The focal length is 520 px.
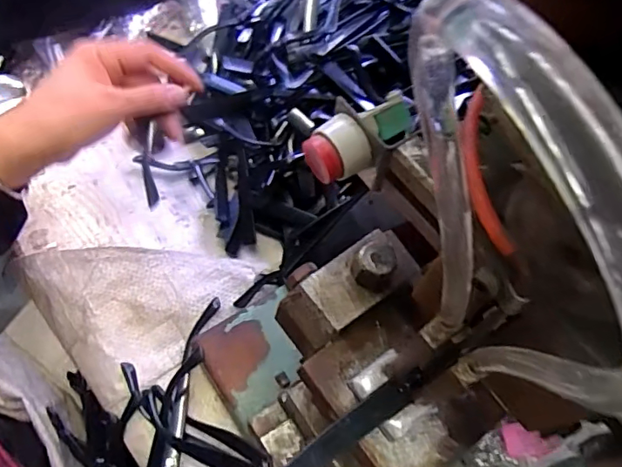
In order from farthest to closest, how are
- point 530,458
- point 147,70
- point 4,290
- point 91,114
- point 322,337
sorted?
point 4,290, point 147,70, point 91,114, point 530,458, point 322,337

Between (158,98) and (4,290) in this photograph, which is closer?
(158,98)

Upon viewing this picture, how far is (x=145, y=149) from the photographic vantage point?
0.445 metres

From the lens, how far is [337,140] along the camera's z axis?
0.211 m

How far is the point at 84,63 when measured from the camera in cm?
39.0

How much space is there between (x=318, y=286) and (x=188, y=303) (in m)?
0.221

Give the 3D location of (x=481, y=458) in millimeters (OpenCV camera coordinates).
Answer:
(118, 157, 363)

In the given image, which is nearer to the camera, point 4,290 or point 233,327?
point 233,327

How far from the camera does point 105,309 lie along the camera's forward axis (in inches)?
17.08

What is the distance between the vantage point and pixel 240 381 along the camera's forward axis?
1.304 feet

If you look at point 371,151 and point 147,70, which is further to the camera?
point 147,70

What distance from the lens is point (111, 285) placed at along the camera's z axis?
0.442 meters

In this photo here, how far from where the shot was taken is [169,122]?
0.437m

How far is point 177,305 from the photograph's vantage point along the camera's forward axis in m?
0.450

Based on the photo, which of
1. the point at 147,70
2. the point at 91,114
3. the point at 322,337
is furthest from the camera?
the point at 147,70

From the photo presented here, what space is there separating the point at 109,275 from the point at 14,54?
31.5 cm

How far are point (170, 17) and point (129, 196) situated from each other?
0.261 m

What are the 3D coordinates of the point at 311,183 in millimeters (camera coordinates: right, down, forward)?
(0, -46, 481)

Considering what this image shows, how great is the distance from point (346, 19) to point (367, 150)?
0.314m

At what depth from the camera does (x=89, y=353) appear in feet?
1.400

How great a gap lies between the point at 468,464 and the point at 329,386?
0.192 metres

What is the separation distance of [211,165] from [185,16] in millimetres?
231

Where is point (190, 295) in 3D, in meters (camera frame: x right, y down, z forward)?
(-0.108, 0.056, 0.456)
